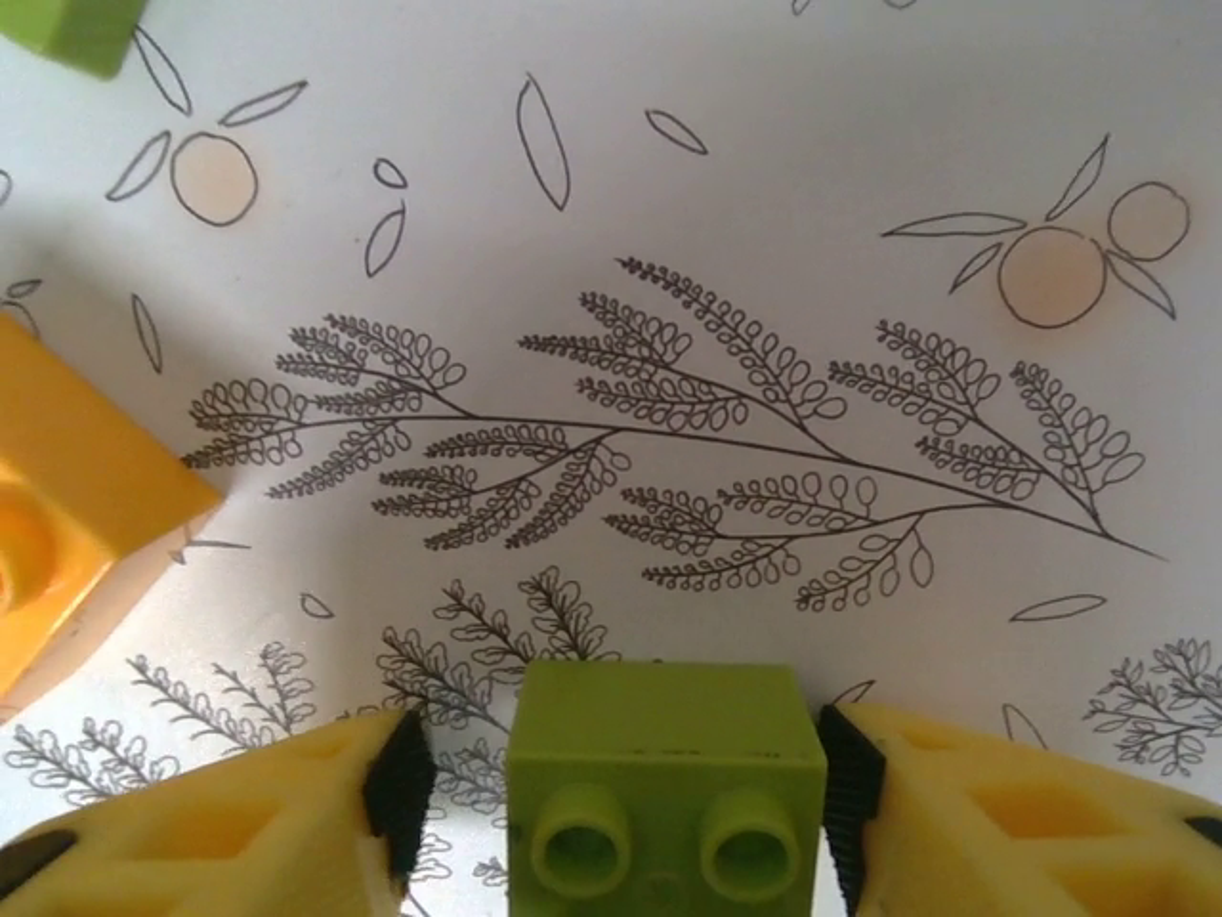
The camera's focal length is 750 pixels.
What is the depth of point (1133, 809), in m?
0.064
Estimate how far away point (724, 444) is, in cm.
8.4
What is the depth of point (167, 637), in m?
0.090
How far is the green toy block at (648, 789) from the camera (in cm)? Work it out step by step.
Actual size: about 3.1 cm
Endpoints: (508, 789), (823, 789)
Size in the image = 823 - 508 = 315 px
Depth = focal length * actual size / size in the image = 750 * 3.1 / 315 = 7.4 cm
